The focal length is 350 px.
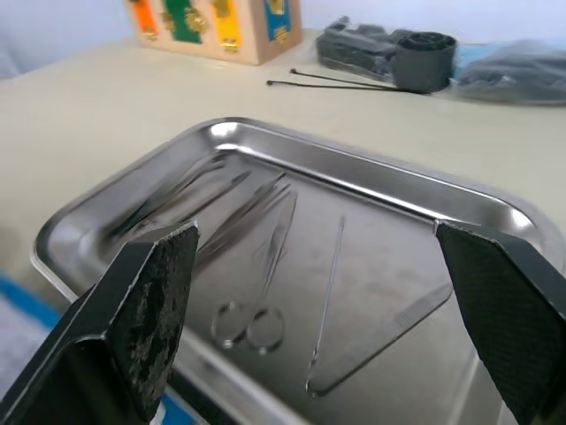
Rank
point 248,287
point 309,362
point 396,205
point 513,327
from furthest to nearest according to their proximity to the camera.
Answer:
point 396,205 > point 248,287 > point 309,362 > point 513,327

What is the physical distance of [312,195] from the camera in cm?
28.2

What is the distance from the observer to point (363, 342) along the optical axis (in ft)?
0.598

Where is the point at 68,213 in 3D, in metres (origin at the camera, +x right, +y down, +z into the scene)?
(-0.152, 0.003, 0.246)

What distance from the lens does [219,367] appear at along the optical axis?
173mm

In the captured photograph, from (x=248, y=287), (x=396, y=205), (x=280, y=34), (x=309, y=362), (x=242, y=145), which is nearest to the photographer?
(x=309, y=362)

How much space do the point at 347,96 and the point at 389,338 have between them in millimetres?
311

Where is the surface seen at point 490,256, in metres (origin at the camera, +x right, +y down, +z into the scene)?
(0.045, 0.010, 0.074)

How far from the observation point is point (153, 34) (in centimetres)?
60.9

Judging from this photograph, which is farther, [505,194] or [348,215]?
[348,215]

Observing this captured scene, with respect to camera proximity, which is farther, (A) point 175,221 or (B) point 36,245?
(A) point 175,221

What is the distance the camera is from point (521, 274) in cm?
6.5

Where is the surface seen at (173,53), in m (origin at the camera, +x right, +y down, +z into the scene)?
(-0.190, -0.273, 0.606)

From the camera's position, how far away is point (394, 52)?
39.3cm

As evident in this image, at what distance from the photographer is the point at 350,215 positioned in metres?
0.260

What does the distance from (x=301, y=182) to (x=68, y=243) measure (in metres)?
0.180

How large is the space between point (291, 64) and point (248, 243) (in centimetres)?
35.7

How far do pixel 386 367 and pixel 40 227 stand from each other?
27.6cm

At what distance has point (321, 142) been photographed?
28.5cm

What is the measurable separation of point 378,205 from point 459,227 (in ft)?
0.579

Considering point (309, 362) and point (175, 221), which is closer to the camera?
point (309, 362)

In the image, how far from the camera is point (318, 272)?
0.222 m

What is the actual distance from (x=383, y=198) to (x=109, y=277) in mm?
225
